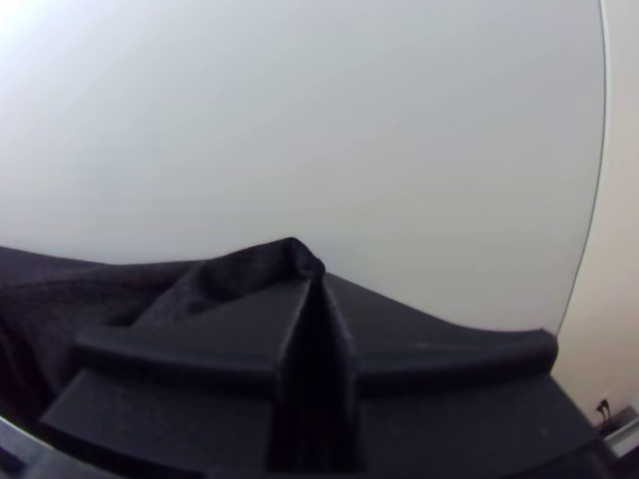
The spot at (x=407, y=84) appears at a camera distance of 47.0 cm.
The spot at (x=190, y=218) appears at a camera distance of 53.8 cm.
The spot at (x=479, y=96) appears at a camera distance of 48.0 cm.
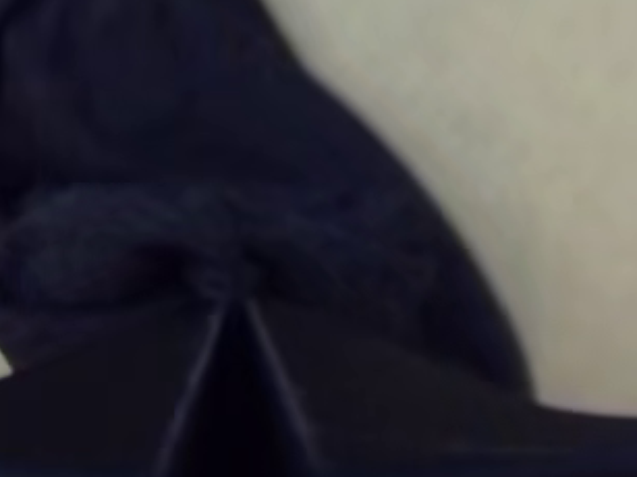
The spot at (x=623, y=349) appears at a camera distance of 23.1 cm.
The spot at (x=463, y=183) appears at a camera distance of 23.3 cm.
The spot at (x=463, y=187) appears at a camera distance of 23.3 cm.
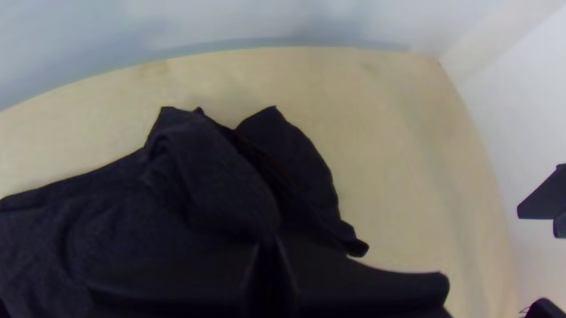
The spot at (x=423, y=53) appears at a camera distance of 52.2 cm.
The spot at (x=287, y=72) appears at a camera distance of 29.8 cm.
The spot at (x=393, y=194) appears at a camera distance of 29.0 cm.
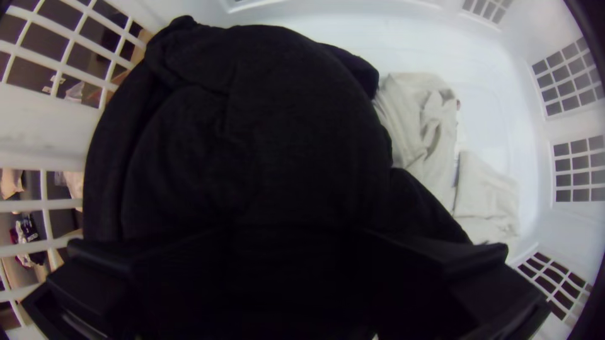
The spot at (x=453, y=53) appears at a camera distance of 15.2 cm.
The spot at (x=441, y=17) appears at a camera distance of 14.4 cm.
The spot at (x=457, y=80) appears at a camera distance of 15.5 cm.
